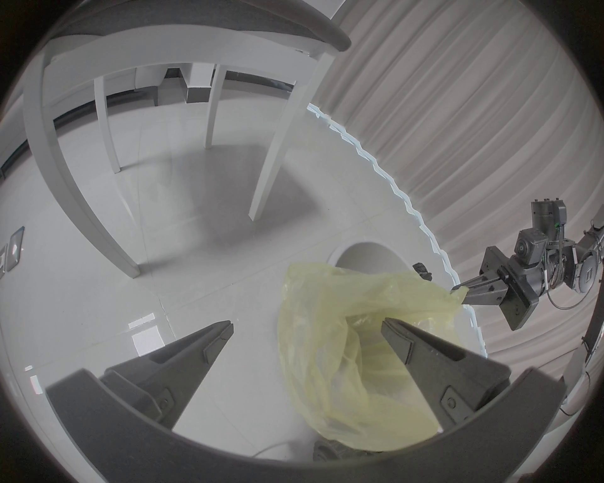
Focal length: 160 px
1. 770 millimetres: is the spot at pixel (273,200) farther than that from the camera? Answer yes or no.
No.
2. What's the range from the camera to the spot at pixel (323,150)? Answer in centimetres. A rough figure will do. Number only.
92
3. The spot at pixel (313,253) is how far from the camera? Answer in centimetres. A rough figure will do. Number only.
49
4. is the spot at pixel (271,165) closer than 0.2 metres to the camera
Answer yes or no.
No.
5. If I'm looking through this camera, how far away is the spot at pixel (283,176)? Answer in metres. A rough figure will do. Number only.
0.61
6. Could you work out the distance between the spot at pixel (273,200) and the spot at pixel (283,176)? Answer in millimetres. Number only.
147
